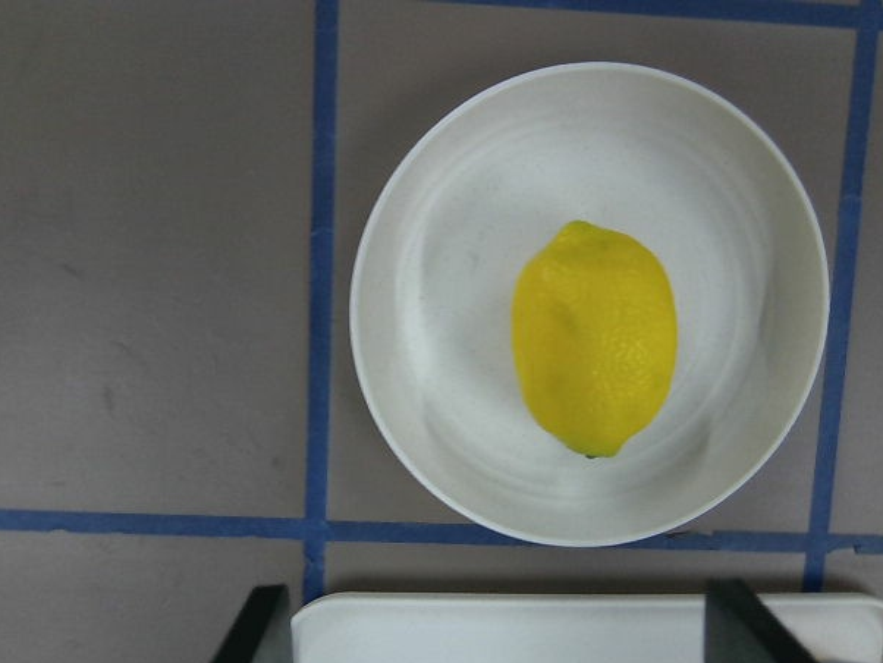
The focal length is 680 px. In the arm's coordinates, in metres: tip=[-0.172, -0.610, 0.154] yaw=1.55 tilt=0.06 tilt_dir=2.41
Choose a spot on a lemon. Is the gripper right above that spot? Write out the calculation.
Lemon: at (594, 321)
Going straight down, the gripper lands at: (459, 463)
Offset right in the image ≈ 0.046 m
Offset up in the image ≈ 0.061 m
Image right, in the arm's axes = (cos(yaw), sin(yaw)) = (cos(1.55), sin(1.55)) = (0.021, 1.000)
Image up, in the arm's axes = (-sin(yaw), cos(yaw)) = (-1.000, 0.021)
Move = offset right · image right + offset up · image up = 0.046 · (0.021, 1.000) + 0.061 · (-1.000, 0.021) = (-0.060, 0.047) m
Target = tip + move = (-0.172, -0.610) + (-0.060, 0.047) = (-0.232, -0.563) m
Distance to move = √((-0.060)² + 0.047²) = 0.076 m
Lined up (within 0.02 m)? 0.076 ≥ 0.02, so no
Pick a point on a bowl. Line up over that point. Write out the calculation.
Bowl: at (624, 147)
Going straight down, the gripper lands at: (459, 463)
Offset right in the image ≈ 0.073 m
Offset up in the image ≈ 0.134 m
Image right, in the arm's axes = (cos(yaw), sin(yaw)) = (cos(1.55), sin(1.55)) = (0.021, 1.000)
Image up, in the arm's axes = (-sin(yaw), cos(yaw)) = (-1.000, 0.021)
Move = offset right · image right + offset up · image up = 0.073 · (0.021, 1.000) + 0.134 · (-1.000, 0.021) = (-0.132, 0.076) m
Target = tip + move = (-0.172, -0.610) + (-0.132, 0.076) = (-0.304, -0.534) m
Distance to move = √((-0.132)² + 0.076²) = 0.152 m
Lined up already (within 0.02 m)? 0.152 ≥ 0.02, so no
